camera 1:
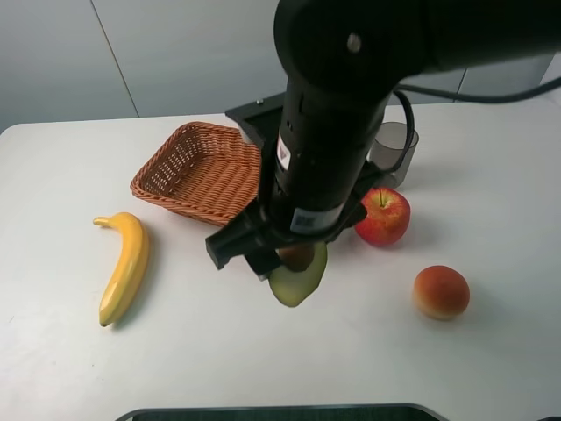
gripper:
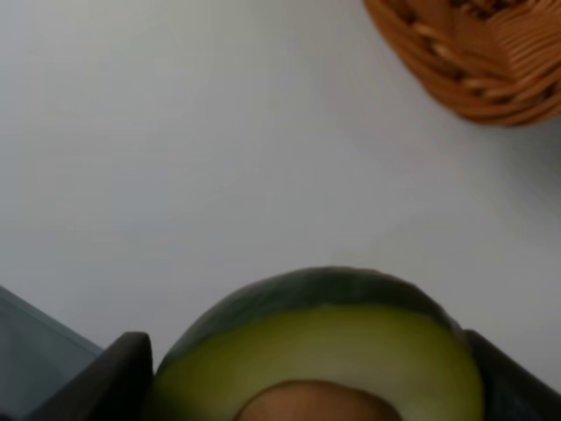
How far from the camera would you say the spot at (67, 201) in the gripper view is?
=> about 0.258 metres
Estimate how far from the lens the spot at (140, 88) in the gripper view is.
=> about 0.241 metres
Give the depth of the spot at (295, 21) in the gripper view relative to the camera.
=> about 0.230 metres
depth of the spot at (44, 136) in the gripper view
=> about 0.250 metres
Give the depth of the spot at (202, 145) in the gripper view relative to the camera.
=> about 0.247 metres
